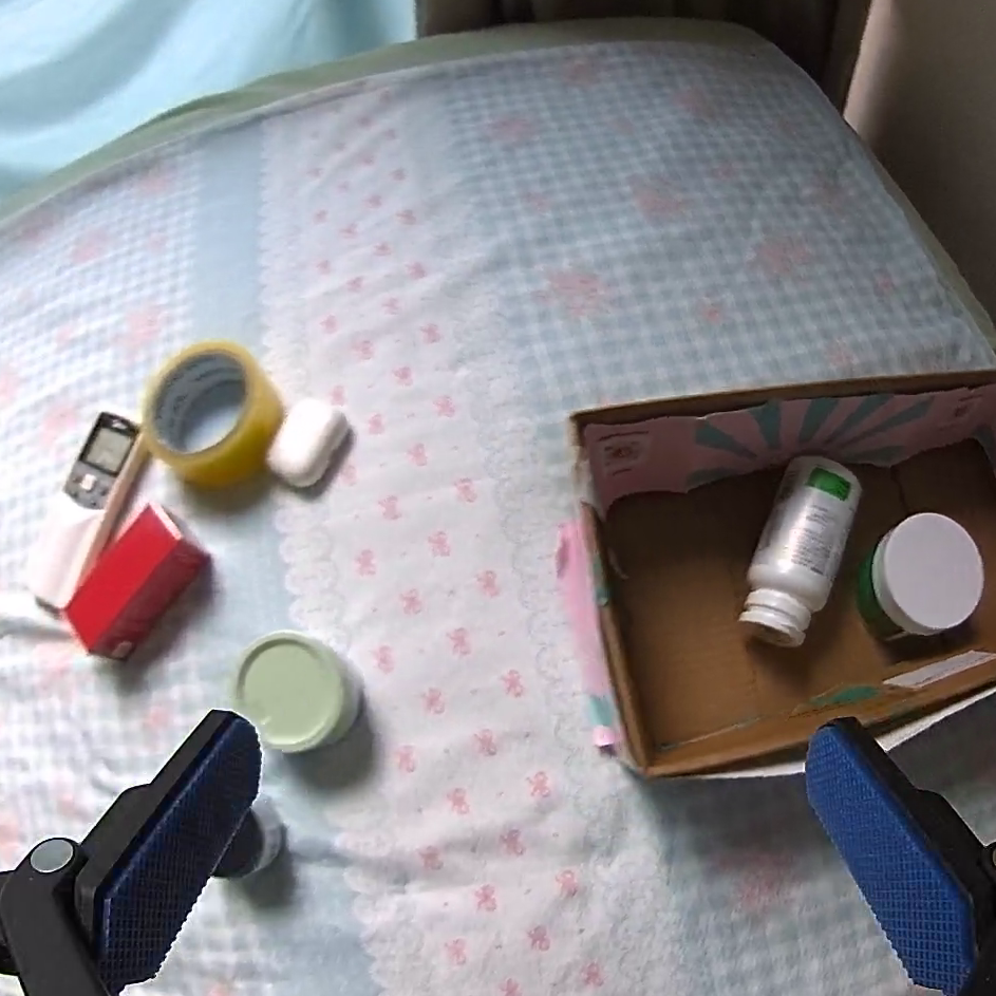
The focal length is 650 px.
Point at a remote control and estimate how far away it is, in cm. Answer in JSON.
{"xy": [67, 544], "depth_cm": 38.4}
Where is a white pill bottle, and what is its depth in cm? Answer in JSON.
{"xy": [803, 549], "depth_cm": 33.9}
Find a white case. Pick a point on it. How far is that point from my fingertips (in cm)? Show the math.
Where the fingertips would meet: at (535, 706), depth ≈ 13.1 cm
White case: at (309, 444), depth ≈ 40.2 cm
Forward = object depth - fingertip depth = 40.2 - 13.1 = 27.1 cm
Right of the fingertips ≈ -14.6 cm
Down from the fingertips ≈ -9.4 cm
Straight-line distance = √(forward² + right² + down²) = √(27.1² + (-14.6)² + (-9.4)²) = 32.2 cm
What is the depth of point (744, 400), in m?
0.32
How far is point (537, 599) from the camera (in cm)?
38.6
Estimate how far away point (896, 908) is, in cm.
7.4
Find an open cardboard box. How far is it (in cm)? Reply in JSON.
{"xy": [721, 750], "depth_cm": 26.6}
